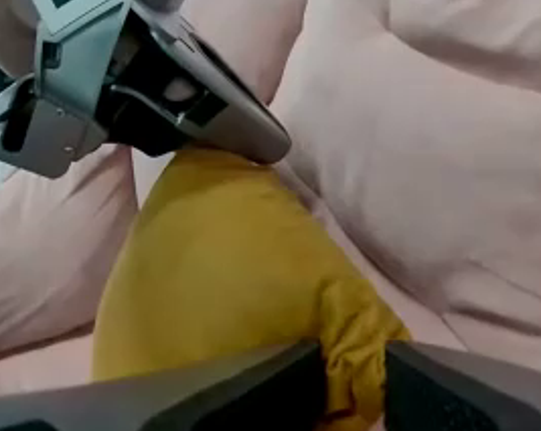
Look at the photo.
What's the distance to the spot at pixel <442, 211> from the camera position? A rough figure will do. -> Looks like 13 centimetres.
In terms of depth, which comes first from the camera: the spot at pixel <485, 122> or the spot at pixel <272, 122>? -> That would be the spot at pixel <485, 122>.
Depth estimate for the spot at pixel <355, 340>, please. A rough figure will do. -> It's about 11 centimetres away.
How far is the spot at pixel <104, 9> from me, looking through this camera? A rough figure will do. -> I'd say 10 centimetres.
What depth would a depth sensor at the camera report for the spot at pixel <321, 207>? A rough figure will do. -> 24 centimetres.
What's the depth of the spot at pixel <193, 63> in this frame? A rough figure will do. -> I'd say 13 centimetres.
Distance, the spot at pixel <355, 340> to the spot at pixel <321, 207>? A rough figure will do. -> 15 centimetres
